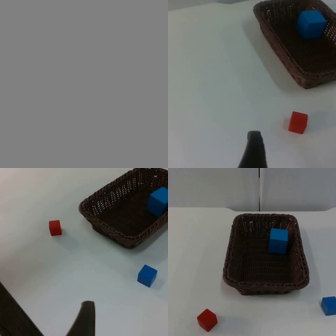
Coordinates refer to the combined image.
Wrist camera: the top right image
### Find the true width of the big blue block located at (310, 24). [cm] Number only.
7.5

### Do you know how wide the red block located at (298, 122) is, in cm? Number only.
3.3

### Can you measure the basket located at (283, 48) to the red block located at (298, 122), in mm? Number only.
173

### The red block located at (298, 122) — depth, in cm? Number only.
43.2

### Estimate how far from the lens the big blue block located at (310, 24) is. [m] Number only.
0.571

